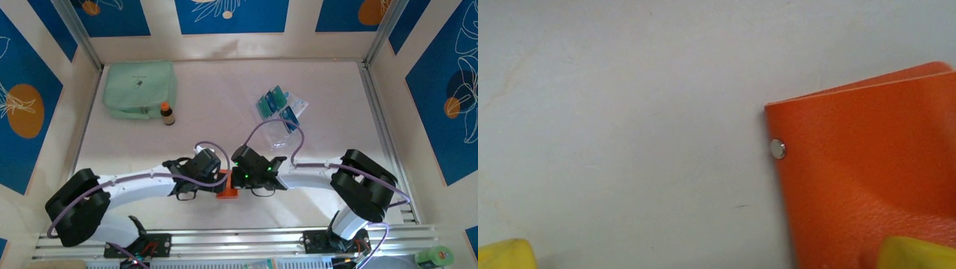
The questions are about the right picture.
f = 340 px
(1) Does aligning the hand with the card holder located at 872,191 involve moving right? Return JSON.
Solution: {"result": true}
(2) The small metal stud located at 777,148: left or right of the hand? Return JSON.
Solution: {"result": "right"}
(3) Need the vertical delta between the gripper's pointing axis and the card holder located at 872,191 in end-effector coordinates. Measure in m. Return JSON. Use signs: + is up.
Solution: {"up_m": 0.008}
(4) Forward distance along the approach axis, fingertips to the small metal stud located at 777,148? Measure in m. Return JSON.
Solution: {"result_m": 0.027}
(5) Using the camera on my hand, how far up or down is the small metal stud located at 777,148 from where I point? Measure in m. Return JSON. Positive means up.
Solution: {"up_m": 0.019}
